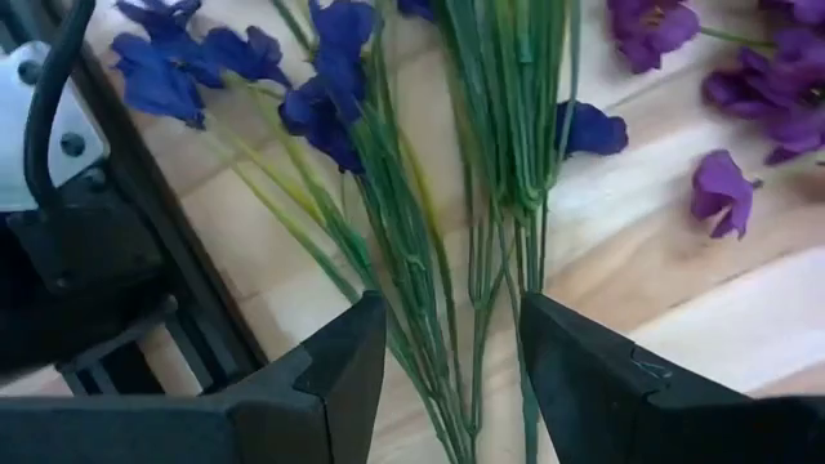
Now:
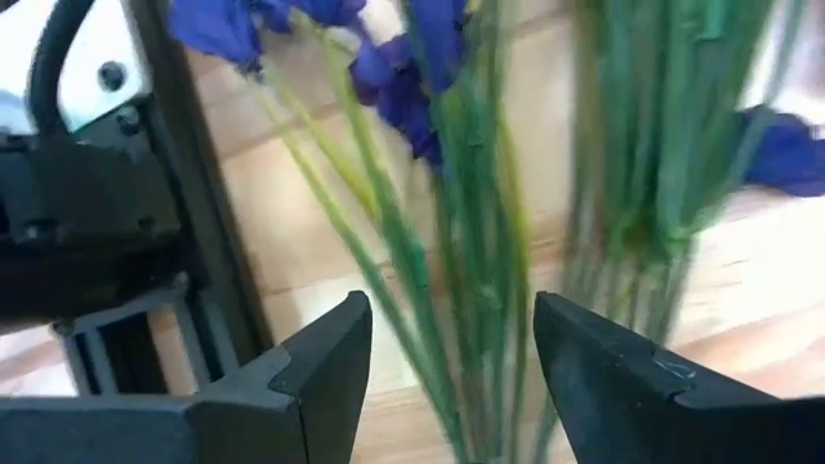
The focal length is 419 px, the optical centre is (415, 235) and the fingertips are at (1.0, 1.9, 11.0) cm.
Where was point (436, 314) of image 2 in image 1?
[380, 284]
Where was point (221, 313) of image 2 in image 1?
[209, 323]
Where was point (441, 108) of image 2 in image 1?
[356, 132]
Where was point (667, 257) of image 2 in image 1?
[531, 212]
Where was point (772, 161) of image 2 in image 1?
[582, 135]
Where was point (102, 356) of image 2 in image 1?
[107, 383]
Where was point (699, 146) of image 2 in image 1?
[536, 132]
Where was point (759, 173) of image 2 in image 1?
[575, 143]
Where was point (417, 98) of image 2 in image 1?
[335, 126]
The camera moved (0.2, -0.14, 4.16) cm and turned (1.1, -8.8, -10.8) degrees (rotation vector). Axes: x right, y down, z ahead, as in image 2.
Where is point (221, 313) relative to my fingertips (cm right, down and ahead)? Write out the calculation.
In image 1: (209, 323)
Lens distortion: small
Corrected for the turn = (209, 323) rotated by (-1.1, 8.8, 10.8) degrees = (271, 294)
Disparity in x = 271 - 221 = 50 px
Pixels from centre = 271 - 415 = -144 px
Depth = (focal length * move right - pixels from centre * move ahead) / disparity = (419 * 0.2 - (-144) * 4.16) / 50 = (83.8 - (-599.04)) / 50 = 682.84 / 50 = 13.7 cm
Right of the camera = (x - centre x) * depth / focal length = (221 - 415) * 13.7 / 419 = -6.3 cm
Down from the camera = (y - centre y) * depth / focal length = (313 - 235) * 13.7 / 419 = 2.6 cm
From the fingertips = (right, down, depth) - fingertips = (-6.3, 2.6, 13.7) - (1.0, 1.9, 11.0) = (-7.3, 0.7, 2.7) cm
Is that point where the fingertips would close? no
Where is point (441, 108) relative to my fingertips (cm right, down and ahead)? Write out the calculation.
In image 1: (356, 132)
Lens distortion: small
Corrected for the turn = (356, 132) rotated by (-1.1, 8.8, 10.8) degrees = (440, 138)
Disparity in y = 138 - 108 = 30 px
Pixels from centre = 138 - 235 = -97 px
Depth = (focal length * move down - pixels from centre * move ahead) / disparity = (419 * (-0.14) - (-97) * 4.16) / 30 = (-58.66 - (-403.52)) / 30 = 344.86 / 30 = 11.5 cm
Right of the camera = (x - centre x) * depth / focal length = (441 - 415) * 11.5 / 419 = 0.7 cm
Down from the camera = (y - centre y) * depth / focal length = (108 - 235) * 11.5 / 419 = -3.5 cm
From the fingertips = (right, down, depth) - fingertips = (0.7, -3.5, 11.5) - (1.0, 1.9, 11.0) = (-0.3, -5.4, 0.5) cm
Is that point where the fingertips would close? no
